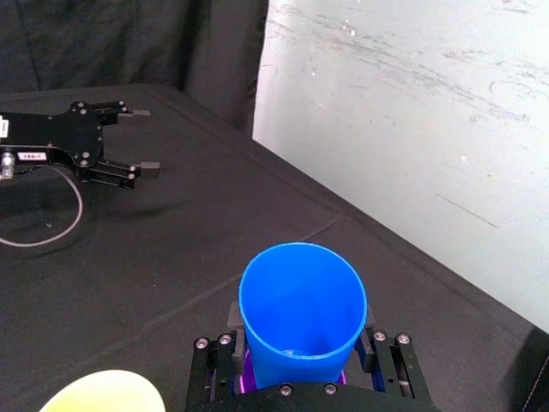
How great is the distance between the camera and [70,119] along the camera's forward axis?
1.082 feet

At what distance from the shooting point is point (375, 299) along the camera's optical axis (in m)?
0.366

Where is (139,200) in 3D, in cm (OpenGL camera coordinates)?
(-18.0, 1.4, -43.7)

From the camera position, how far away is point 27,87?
637 mm

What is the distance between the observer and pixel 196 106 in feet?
2.334

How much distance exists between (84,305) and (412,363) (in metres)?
0.283

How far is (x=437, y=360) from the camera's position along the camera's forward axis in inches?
12.45

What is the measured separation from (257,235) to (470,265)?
477 mm

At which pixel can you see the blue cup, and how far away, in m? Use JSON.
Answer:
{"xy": [303, 313], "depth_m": 0.190}

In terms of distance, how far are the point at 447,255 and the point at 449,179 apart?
15.9cm

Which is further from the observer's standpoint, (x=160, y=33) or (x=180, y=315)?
(x=160, y=33)

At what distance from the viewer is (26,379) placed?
0.248m

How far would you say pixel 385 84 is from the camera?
685 millimetres

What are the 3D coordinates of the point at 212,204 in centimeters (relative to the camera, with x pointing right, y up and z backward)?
(-8.8, 0.9, -45.3)

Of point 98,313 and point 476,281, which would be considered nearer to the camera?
point 98,313

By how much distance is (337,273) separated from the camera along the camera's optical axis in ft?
0.562

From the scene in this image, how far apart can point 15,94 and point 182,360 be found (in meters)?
0.627

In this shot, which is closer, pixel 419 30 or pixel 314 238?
pixel 314 238
